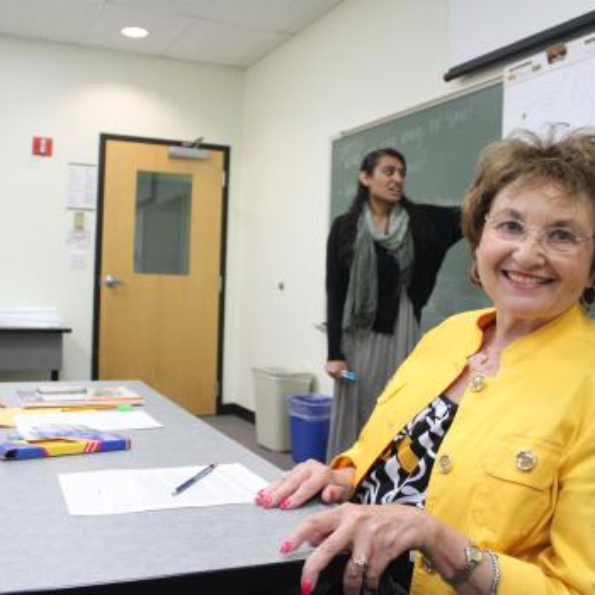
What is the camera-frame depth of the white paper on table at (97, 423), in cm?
165.3
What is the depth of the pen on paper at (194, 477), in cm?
117.9
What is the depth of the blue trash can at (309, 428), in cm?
393.6
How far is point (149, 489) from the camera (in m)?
1.14
